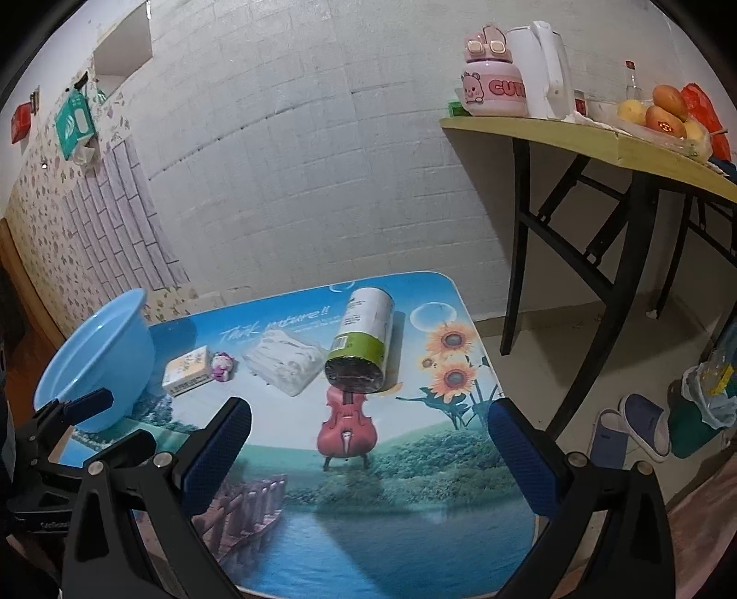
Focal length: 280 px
[request] Next, the distance between point x=320, y=116 and point x=265, y=340. Measure in cm. Round it. Leave out the unit.
[reply] 59
[request] Give me the range from the camera to point x=601, y=257. Measure in cm. Round it. Leave out the unit.
[reply] 34
[request] Tell me how far into the scene point x=276, y=365 sits, measured from the camera. Measure in cm. Round it. Leave out the unit.
[reply] 25
[request] depth from camera for point x=265, y=340
Measure in cm. Round it. Leave out the unit.
[reply] 28
[request] Depth check: which is nearer the camera, point x=525, y=345 or point x=476, y=402?
[reply] point x=476, y=402
